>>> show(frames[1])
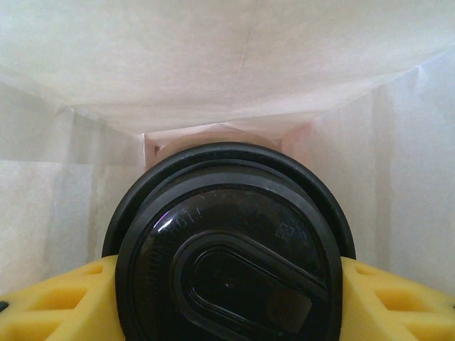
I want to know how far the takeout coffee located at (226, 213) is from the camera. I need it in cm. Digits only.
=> 8.4
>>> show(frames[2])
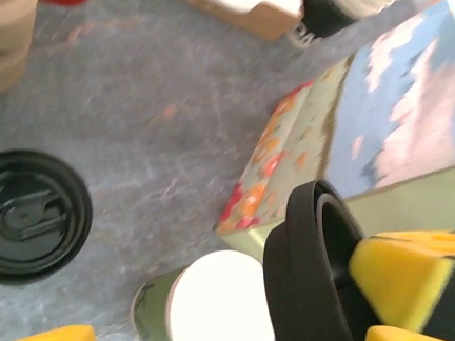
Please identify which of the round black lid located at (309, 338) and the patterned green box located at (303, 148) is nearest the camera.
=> round black lid
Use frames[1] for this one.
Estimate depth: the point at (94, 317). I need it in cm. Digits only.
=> 7.0
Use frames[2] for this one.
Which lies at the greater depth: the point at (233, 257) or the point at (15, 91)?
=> point at (15, 91)
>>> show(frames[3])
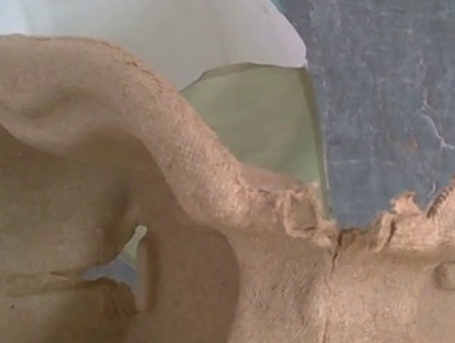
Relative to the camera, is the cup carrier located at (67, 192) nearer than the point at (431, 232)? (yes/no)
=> No.
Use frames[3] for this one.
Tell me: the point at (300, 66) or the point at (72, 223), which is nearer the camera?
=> point at (72, 223)
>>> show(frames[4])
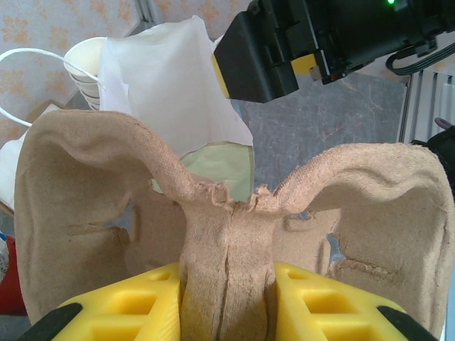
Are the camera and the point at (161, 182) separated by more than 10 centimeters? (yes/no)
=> No.
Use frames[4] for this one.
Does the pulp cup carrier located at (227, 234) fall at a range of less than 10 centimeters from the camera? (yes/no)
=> Yes.
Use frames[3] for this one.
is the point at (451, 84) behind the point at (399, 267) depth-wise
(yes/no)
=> Yes.
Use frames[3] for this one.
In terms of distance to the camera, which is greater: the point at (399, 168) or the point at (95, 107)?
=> point at (399, 168)
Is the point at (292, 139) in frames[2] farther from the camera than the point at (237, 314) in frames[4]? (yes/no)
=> Yes.
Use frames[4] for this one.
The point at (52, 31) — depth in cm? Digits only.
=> 58.6
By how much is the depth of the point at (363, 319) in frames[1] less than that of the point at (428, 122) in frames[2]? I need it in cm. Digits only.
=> 19.2
